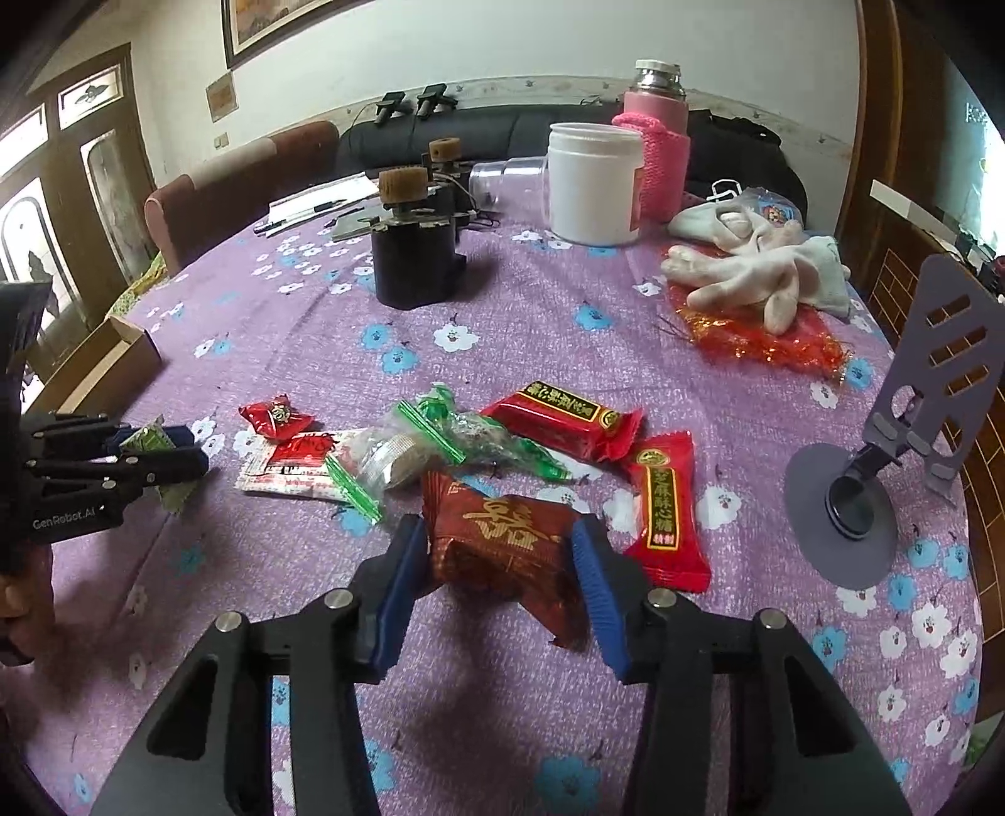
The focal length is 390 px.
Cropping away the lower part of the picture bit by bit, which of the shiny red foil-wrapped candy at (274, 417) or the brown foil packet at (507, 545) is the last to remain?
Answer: the shiny red foil-wrapped candy
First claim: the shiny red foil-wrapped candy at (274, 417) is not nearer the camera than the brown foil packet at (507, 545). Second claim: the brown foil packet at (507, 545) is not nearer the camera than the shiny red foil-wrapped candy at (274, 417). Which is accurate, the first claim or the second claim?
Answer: the first claim
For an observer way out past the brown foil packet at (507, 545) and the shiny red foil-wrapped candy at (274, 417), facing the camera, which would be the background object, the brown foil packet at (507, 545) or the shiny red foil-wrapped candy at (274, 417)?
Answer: the brown foil packet
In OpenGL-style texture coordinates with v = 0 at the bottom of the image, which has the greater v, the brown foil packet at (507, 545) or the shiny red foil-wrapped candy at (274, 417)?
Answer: the shiny red foil-wrapped candy
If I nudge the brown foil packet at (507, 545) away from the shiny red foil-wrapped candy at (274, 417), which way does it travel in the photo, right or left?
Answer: right
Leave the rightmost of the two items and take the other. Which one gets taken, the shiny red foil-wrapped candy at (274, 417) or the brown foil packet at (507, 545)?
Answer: the shiny red foil-wrapped candy
